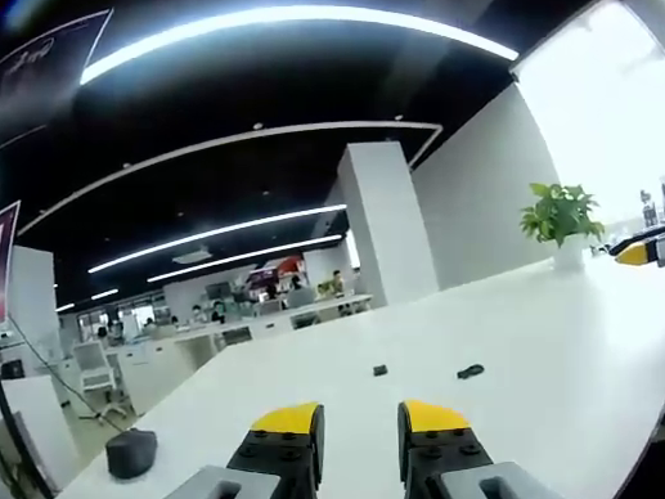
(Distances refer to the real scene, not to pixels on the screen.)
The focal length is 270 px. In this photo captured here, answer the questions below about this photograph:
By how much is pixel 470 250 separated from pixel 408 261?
33.50 inches

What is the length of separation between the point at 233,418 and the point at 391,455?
0.231m

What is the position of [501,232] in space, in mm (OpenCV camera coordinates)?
(1857, -237, 2612)

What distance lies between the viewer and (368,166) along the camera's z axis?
11.014 feet

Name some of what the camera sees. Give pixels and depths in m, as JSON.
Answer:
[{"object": "potted plant", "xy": [560, 212], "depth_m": 0.750}, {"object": "white table", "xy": [571, 380], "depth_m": 0.158}]

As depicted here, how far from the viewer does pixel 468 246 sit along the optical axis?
318.0cm

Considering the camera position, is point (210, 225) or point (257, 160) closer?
point (257, 160)

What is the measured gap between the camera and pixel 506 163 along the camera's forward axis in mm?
2363

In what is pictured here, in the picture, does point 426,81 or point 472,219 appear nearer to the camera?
point 426,81

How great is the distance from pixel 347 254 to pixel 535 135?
12.700 ft

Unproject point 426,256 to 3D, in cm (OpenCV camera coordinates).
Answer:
(115.4, 7.5, 322.1)

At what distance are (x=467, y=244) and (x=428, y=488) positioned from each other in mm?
3585

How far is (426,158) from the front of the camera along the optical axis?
12.317ft

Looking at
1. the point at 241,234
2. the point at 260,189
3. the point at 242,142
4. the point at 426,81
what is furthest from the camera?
the point at 241,234

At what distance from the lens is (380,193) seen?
3306mm

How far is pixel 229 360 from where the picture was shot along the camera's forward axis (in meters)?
0.705

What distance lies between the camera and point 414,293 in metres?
3.096

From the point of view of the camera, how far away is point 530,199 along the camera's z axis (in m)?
2.147
